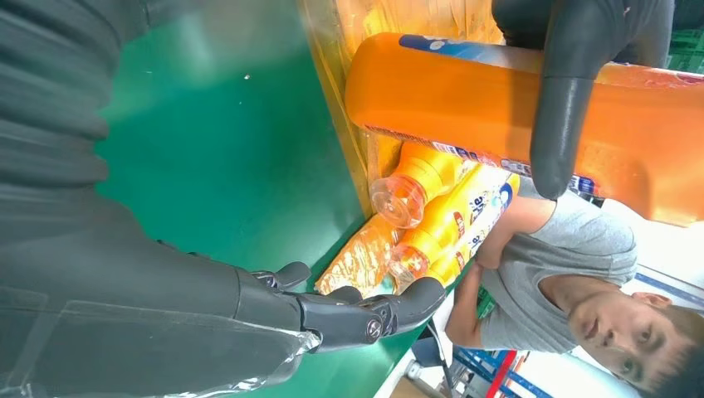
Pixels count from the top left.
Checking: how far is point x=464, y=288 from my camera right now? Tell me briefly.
91.6 cm.
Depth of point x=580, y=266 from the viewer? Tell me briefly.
Somewhere near 72.2 cm.
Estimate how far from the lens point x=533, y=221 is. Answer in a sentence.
It's 72.3 cm away.
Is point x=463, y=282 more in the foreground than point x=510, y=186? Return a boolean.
False
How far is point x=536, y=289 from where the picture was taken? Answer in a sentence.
It's 78.5 cm away.
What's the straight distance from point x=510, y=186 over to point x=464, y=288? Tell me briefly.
Roughly 39.9 cm.
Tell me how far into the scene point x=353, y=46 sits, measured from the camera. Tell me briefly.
30.5 cm from the camera.
